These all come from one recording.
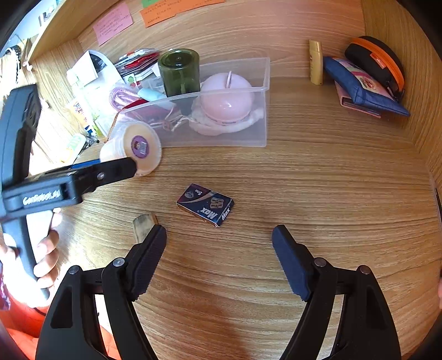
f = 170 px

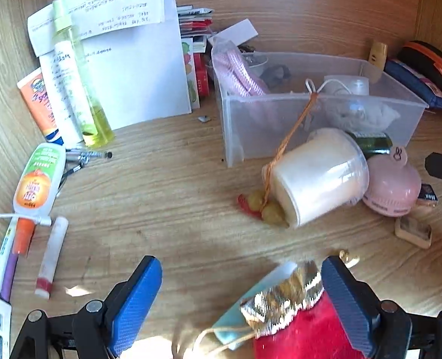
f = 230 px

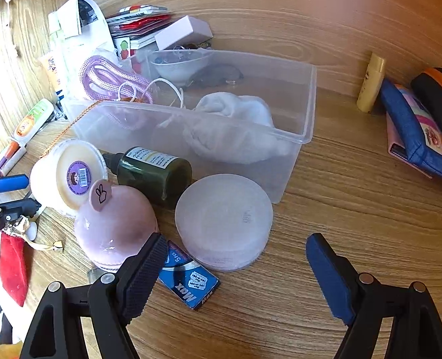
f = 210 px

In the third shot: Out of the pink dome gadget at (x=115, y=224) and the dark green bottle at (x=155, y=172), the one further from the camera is the dark green bottle.
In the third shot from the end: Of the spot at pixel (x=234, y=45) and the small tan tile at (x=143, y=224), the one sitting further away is the spot at pixel (x=234, y=45).
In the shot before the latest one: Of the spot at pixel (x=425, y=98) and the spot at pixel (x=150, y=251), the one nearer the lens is the spot at pixel (x=150, y=251).
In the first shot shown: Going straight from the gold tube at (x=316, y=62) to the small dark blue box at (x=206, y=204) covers 0.344 metres.
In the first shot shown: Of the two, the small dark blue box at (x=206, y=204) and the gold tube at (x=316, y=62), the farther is the gold tube.
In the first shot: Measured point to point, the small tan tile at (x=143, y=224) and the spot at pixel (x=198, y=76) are 0.157 metres apart.
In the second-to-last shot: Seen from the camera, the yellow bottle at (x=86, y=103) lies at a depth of 0.252 metres.
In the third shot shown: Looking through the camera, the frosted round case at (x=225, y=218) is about 0.128 metres away.
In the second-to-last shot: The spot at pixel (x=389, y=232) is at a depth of 0.164 metres.
